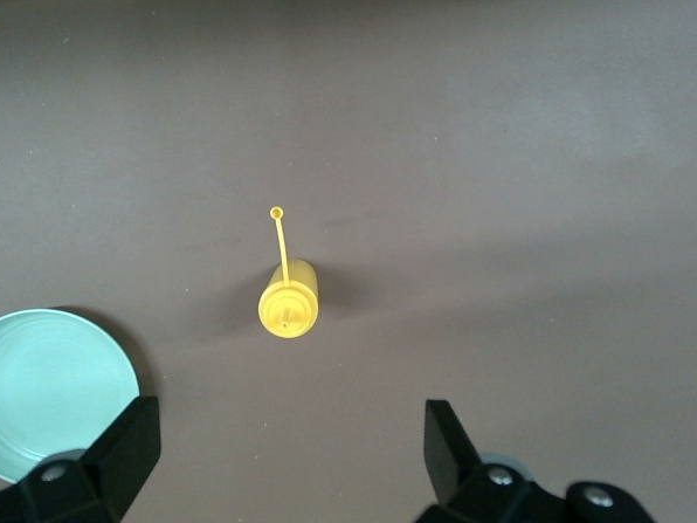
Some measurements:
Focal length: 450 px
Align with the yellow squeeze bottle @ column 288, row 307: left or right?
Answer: left
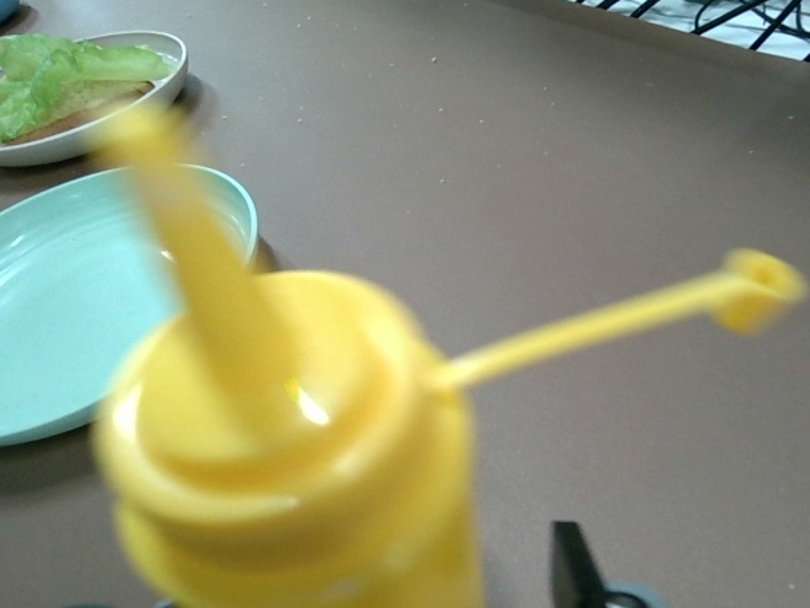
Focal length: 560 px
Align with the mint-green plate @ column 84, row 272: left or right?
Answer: left
